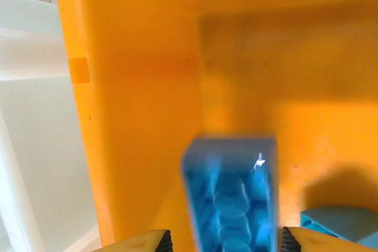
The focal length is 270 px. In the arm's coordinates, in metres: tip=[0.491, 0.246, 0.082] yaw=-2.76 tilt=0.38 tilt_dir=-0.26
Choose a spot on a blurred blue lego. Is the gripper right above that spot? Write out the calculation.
Blurred blue lego: pixel (232, 214)
Spot straight below the gripper: (240, 214)
Offset right in the image ≈ -0.003 m
Offset up in the image ≈ 0.000 m
Image right, in the arm's axes = (cos(yaw), sin(yaw)) = (cos(-2.76), sin(-2.76)) = (-0.928, -0.372)
Image up, in the arm's axes = (-sin(yaw), cos(yaw)) = (0.372, -0.928)
Move = offset right × image right + offset up × image up = -0.003 × (-0.928, -0.372) + 0.000 × (0.372, -0.928) = (0.003, 0.001) m
Goal = tip + move = (0.491, 0.246) + (0.003, 0.001) = (0.494, 0.247) m
Distance to move = √(0.003² + 0.001²) = 0.003 m
Lined up (within 0.02 m)? 0.003 < 0.02, so yes
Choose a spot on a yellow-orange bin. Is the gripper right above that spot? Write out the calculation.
Yellow-orange bin: pixel (137, 109)
Spot straight below the gripper: (240, 214)
Offset right in the image ≈ -0.032 m
Offset up in the image ≈ 0.045 m
Image right, in the arm's axes = (cos(yaw), sin(yaw)) = (cos(-2.76), sin(-2.76)) = (-0.928, -0.372)
Image up, in the arm's axes = (-sin(yaw), cos(yaw)) = (0.372, -0.928)
Move = offset right × image right + offset up × image up = -0.032 × (-0.928, -0.372) + 0.045 × (0.372, -0.928) = (0.046, -0.030) m
Goal = tip + move = (0.491, 0.246) + (0.046, -0.030) = (0.537, 0.216) m
Distance to move = √(0.046² + (-0.030)²) = 0.055 m
Lined up (within 0.02 m)? 0.055 ≥ 0.02, so no
